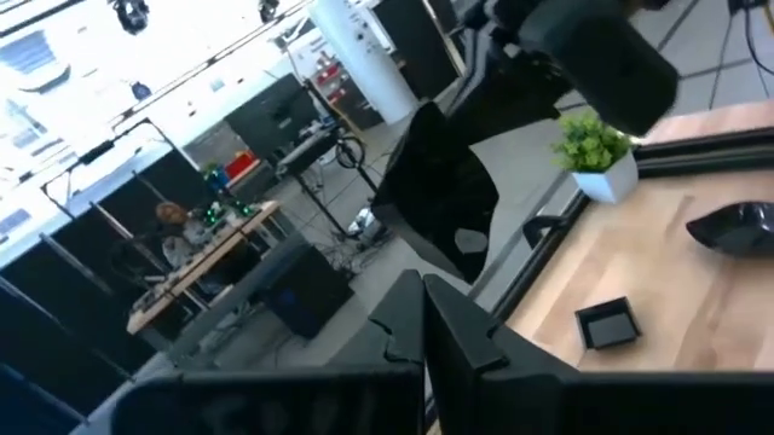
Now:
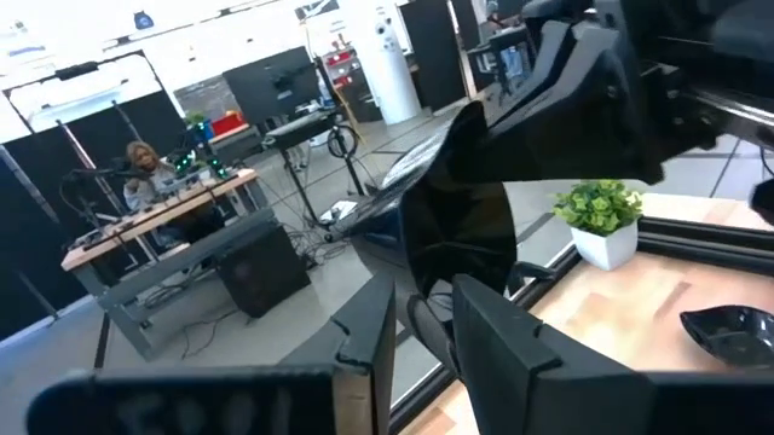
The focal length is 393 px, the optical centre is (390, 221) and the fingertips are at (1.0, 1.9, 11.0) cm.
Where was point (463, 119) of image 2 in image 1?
[420, 115]
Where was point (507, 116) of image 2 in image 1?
[453, 103]
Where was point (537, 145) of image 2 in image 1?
[478, 116]
